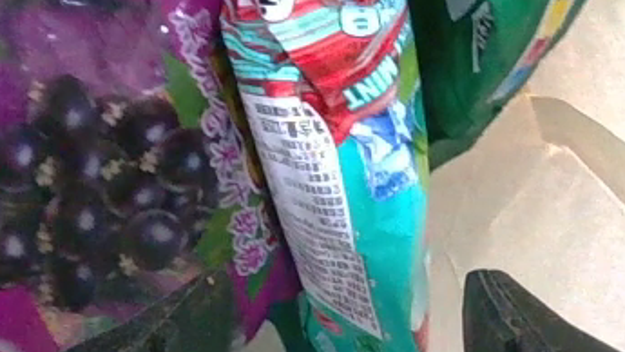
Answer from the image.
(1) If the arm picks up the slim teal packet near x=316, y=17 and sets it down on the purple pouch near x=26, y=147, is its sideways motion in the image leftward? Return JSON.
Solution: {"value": "yes"}
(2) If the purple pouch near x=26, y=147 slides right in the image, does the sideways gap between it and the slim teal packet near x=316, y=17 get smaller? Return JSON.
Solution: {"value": "yes"}
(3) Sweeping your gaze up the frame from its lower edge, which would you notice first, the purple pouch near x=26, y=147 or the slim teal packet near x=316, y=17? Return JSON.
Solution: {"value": "the purple pouch"}
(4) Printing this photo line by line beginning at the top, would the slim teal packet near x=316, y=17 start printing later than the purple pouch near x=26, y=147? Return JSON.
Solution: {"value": "no"}
